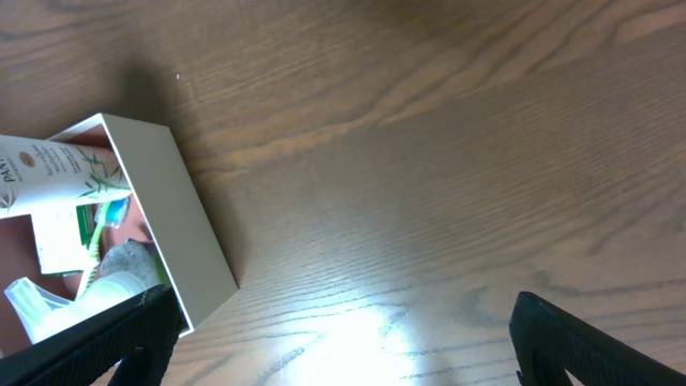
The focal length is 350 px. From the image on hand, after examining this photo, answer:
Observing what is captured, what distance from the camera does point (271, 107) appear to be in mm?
351

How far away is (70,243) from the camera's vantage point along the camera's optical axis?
1.159 ft

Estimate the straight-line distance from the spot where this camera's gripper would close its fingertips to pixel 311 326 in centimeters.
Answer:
28.6

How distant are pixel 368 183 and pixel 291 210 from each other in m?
0.08

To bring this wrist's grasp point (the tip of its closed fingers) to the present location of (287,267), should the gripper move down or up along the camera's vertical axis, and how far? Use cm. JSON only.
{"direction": "down", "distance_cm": 4.4}

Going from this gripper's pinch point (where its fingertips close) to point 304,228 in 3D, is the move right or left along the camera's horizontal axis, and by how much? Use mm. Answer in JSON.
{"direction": "left", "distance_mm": 35}

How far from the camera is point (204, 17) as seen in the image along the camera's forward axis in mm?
354

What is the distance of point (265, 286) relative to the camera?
363 millimetres

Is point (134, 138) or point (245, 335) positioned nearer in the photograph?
point (134, 138)

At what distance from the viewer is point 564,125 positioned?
1.054 feet

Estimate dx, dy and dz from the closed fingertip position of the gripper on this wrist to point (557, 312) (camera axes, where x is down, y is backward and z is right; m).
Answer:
(-0.008, 0.018, 0.049)

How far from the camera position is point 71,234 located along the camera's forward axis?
0.35 meters

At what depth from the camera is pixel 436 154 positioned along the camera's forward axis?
336mm

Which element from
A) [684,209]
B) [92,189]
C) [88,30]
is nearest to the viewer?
[92,189]

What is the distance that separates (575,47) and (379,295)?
11.67 inches

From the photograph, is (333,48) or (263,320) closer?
(333,48)

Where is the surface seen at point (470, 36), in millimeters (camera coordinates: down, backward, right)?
(-146, -326, 123)

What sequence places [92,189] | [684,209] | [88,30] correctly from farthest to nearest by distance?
[88,30], [684,209], [92,189]

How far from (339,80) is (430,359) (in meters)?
0.29

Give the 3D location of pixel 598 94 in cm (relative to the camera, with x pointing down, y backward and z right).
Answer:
(-8.9, -31.6, 23.8)

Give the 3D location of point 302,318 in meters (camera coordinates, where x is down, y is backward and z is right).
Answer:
(0.132, -0.360, -0.038)

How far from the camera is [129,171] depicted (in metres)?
0.28

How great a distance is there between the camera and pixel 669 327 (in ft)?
1.05

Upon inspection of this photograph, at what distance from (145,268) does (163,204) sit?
59 millimetres

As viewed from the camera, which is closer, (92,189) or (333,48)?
(92,189)

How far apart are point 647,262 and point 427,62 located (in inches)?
10.91

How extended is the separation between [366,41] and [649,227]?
0.32 metres
